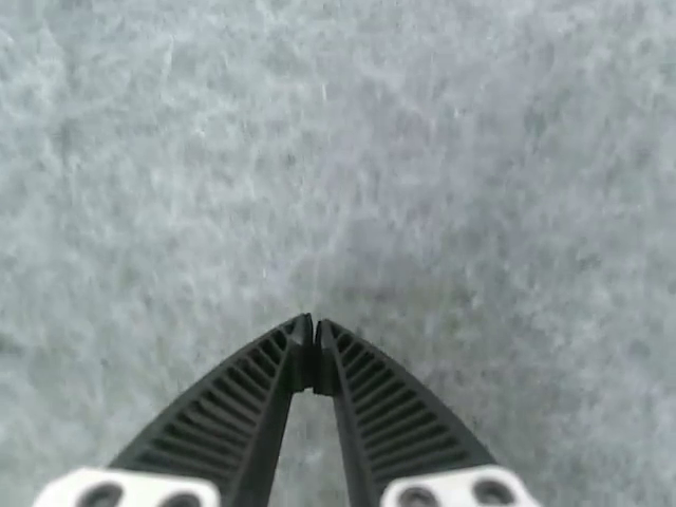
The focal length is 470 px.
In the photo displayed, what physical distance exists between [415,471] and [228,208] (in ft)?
0.391

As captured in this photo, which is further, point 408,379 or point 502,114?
point 502,114

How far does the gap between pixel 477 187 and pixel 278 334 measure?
0.299 ft

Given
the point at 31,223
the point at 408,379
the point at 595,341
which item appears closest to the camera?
the point at 408,379

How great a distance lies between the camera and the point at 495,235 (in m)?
0.162

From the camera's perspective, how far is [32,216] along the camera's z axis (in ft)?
0.568

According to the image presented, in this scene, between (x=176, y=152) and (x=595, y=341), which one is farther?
(x=176, y=152)

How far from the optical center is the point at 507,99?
0.177 meters

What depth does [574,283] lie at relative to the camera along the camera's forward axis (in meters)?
0.156

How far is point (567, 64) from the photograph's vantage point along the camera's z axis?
18.0cm

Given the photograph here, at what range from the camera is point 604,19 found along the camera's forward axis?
0.186 meters

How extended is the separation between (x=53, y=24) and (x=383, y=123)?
151 mm

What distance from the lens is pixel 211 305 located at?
0.525 feet

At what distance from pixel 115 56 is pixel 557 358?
0.663ft

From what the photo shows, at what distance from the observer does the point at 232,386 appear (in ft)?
0.320

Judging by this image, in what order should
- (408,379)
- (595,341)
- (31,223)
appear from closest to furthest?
(408,379) < (595,341) < (31,223)

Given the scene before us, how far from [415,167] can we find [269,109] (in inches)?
2.39

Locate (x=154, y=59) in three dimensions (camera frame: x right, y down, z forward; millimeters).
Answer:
(-79, -79, 194)

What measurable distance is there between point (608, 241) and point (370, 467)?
0.400 feet

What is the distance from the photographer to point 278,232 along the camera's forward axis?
0.167 m

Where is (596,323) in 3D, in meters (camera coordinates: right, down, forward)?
(0.078, 0.022, 0.152)

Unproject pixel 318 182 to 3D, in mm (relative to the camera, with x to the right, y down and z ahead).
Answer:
(-11, -26, 172)
